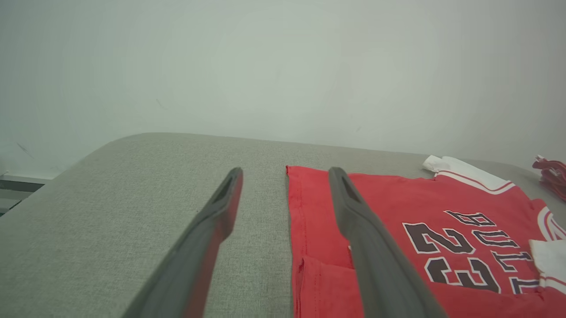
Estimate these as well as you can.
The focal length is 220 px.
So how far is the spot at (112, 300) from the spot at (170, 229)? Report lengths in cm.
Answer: 8.0 cm
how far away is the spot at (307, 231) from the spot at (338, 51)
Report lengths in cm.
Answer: 50.7 cm
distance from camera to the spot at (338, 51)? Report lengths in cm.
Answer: 56.1 cm
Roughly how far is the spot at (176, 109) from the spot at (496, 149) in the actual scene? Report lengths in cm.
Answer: 107.0 cm
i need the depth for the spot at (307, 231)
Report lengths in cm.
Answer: 24.7 cm
